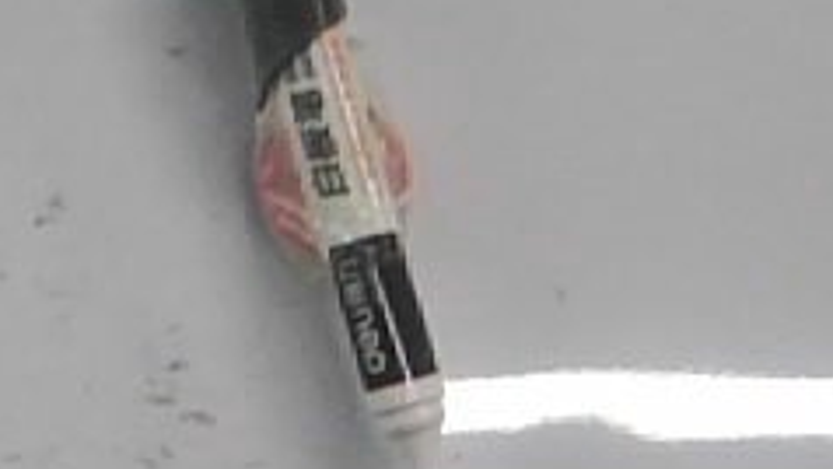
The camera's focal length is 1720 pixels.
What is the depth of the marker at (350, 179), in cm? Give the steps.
Physical size ≈ 2.8 cm
Edges: (261, 194), (406, 170)
Size in pixels = √((406 − 261)² + (194 − 170)²) = 147 px
Depth = focal length × physical size ÷ size in pixels = 1720 × 2.8 ÷ 147 = 32.8 cm
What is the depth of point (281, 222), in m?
0.327
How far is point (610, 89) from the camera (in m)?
0.336
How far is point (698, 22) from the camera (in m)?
0.336
